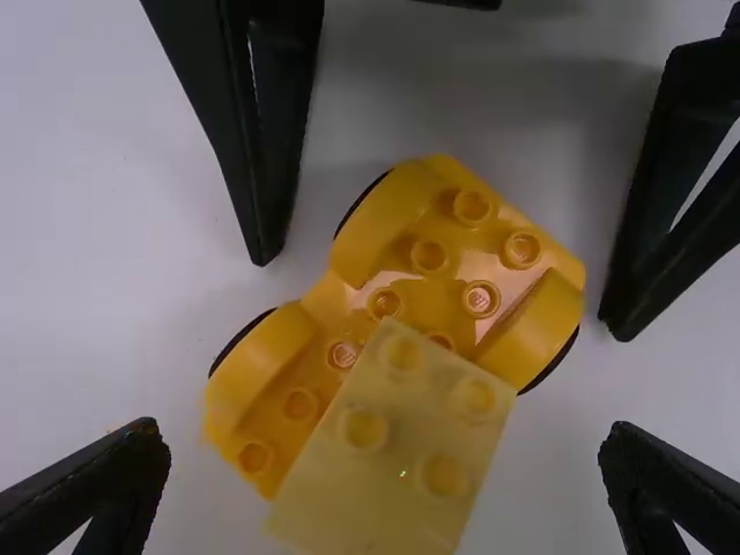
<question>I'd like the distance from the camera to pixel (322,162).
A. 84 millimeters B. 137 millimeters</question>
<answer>B</answer>
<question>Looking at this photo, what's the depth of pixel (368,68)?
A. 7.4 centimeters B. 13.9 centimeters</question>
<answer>B</answer>
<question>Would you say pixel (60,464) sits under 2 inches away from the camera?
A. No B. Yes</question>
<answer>A</answer>
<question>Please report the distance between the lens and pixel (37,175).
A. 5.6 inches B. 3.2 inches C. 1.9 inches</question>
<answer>A</answer>
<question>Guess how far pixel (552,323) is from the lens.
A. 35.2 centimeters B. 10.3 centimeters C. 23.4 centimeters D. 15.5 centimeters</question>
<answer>B</answer>
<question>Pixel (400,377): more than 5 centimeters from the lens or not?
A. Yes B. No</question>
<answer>A</answer>
